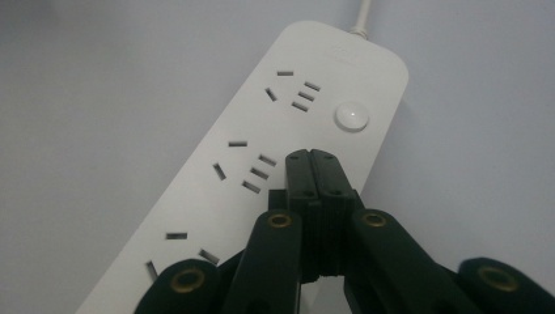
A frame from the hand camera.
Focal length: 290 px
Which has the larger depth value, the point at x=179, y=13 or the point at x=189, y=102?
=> The point at x=179, y=13.
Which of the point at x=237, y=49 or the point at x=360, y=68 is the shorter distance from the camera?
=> The point at x=360, y=68.
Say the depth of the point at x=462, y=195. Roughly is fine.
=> 145mm.
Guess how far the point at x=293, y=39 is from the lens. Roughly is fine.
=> 142mm.
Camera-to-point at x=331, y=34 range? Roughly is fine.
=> 144mm.
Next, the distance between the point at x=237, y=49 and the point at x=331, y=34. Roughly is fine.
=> 64mm.
